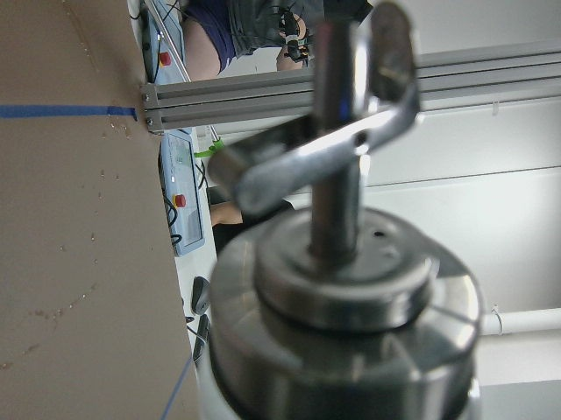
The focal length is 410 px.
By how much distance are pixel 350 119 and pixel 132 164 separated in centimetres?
45.5

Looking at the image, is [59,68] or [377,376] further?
[59,68]

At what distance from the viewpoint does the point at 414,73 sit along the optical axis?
0.139m

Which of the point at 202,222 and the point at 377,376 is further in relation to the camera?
the point at 202,222

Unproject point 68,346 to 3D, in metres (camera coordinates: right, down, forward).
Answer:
(-0.185, 0.120, 0.351)

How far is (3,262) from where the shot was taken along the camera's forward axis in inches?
11.24

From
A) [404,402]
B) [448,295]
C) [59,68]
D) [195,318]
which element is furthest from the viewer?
[195,318]

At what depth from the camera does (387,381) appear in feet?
0.377

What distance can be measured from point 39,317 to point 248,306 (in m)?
0.258

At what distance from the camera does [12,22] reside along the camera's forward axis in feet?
1.056

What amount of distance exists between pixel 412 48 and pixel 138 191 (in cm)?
46.0

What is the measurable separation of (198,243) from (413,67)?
0.954 metres

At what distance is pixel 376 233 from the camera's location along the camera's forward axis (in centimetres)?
15.6

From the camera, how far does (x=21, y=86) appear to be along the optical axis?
0.324m

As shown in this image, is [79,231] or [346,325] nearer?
[346,325]

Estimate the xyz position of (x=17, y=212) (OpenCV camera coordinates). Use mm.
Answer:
(-199, 3, 306)

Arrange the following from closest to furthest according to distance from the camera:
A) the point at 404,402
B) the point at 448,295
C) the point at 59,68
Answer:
the point at 404,402
the point at 448,295
the point at 59,68

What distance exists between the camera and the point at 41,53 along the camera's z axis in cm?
35.5

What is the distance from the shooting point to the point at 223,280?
15.2 cm

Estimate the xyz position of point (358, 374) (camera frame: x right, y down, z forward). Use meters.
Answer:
(0.022, 0.047, 0.116)

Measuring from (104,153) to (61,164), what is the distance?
8.7 centimetres

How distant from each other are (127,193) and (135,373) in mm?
213

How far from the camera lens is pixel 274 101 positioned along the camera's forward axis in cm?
55.5
